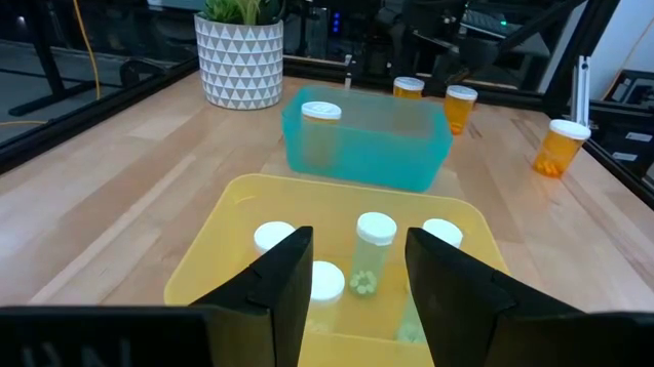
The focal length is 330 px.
**Out of the surface at (429, 143) and the surface at (87, 71), which is closer in?**
the surface at (429, 143)

**Where along the depth axis is the surface at (615, 299), counting from the camera? Roughly is fine.**
27 centimetres

**I'd like the distance from the camera to the surface at (483, 21). Roughly is fine.**
96 centimetres

**Camera distance of the surface at (415, 327)? Roughly is fine.**
22 centimetres

